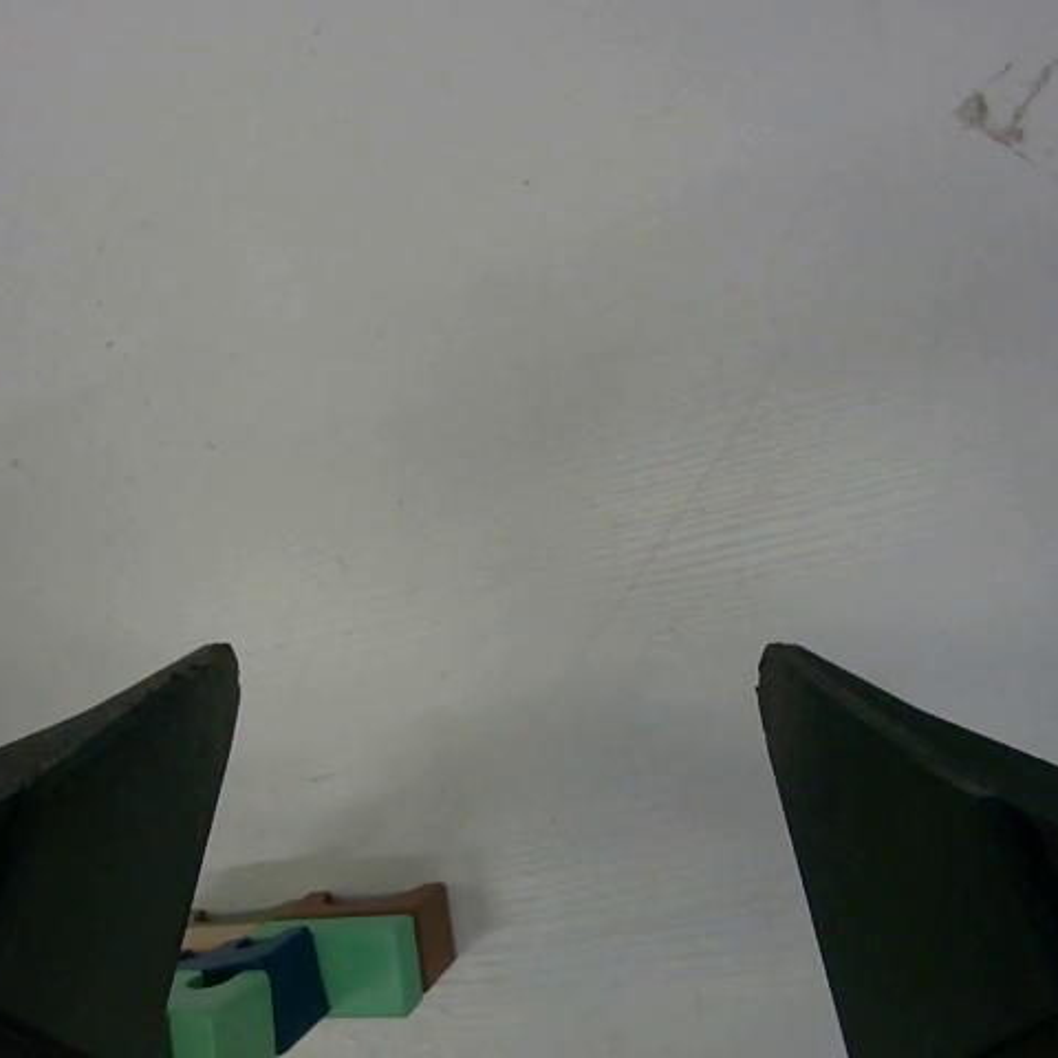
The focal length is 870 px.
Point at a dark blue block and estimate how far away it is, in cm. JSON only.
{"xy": [285, 957], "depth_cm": 27.2}
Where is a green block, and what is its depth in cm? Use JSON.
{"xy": [369, 957], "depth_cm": 28.5}
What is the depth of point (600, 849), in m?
0.31
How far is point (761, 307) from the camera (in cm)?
29.7
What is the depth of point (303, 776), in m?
0.34
